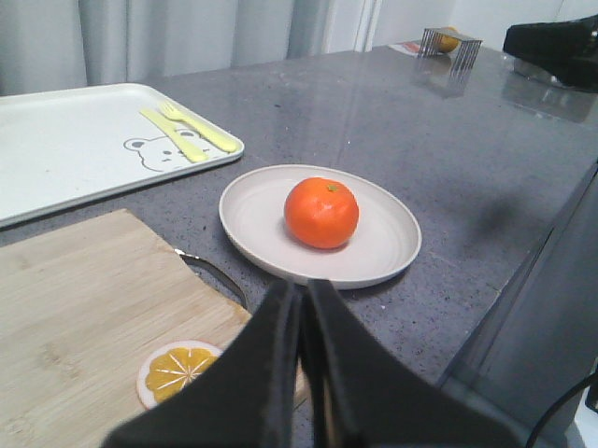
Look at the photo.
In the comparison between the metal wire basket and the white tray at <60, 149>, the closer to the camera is the white tray.
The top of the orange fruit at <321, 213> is 61 millimeters above the work surface.
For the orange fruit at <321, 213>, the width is 69 millimeters.
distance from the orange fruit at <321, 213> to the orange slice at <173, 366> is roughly 183 millimeters
